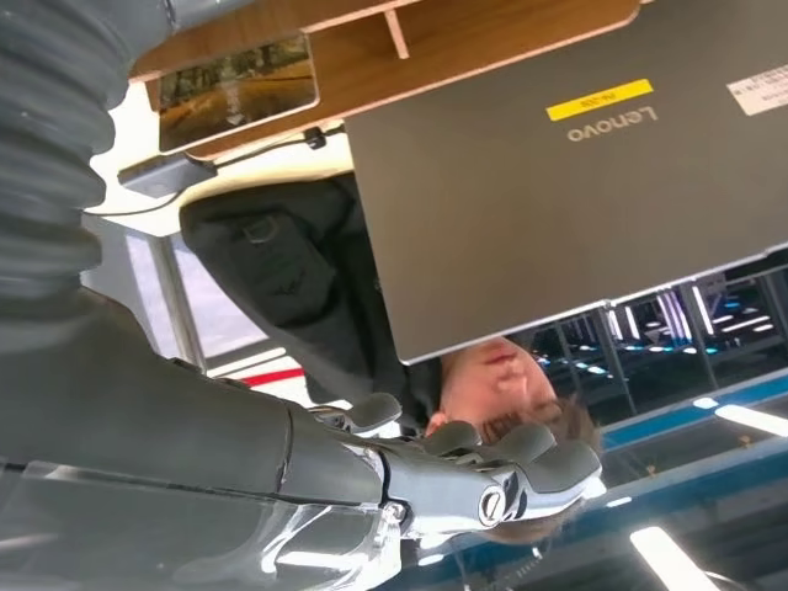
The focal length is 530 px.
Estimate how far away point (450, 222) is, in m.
0.355
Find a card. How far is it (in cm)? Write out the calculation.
Location: (235, 80)
Opposite edges: (159, 116), (311, 71)
Size in the image = sqrt((311 - 159)**2 + (116 - 71)**2) = 159 px
Physical size ~ 5.4 cm
Depth = focal length * physical size / size in the image = 530 * 5.4 / 159 = 18.0 cm
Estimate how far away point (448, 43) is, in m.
0.215
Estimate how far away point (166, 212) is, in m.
0.568
